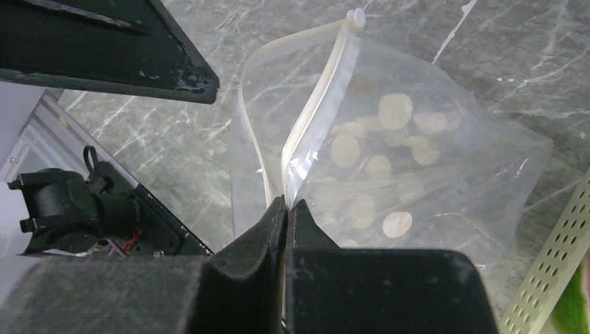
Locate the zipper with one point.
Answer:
(318, 102)

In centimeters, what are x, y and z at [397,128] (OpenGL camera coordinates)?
(11.3, 4.3, -34.5)

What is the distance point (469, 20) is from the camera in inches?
13.59

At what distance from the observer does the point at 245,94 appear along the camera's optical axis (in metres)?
0.430

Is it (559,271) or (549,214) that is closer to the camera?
(559,271)

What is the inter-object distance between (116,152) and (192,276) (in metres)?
0.538

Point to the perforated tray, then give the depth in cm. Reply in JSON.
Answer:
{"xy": [564, 276], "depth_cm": 22.5}

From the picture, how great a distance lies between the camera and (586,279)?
248 mm

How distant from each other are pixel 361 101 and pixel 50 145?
531mm

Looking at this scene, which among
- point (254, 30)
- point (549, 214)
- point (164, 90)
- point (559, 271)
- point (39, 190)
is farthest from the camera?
point (254, 30)

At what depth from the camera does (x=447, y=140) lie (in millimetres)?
328

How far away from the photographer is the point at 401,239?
13.20 inches

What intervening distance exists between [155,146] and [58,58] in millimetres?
391

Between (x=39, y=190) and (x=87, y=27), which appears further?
(x=39, y=190)

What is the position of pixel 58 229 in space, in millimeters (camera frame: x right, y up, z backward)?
(-243, -64, -328)

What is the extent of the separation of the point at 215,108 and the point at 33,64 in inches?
13.67

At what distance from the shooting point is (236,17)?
0.451m

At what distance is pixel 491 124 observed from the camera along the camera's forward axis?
0.321 m

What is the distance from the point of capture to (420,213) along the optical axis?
33.1 centimetres
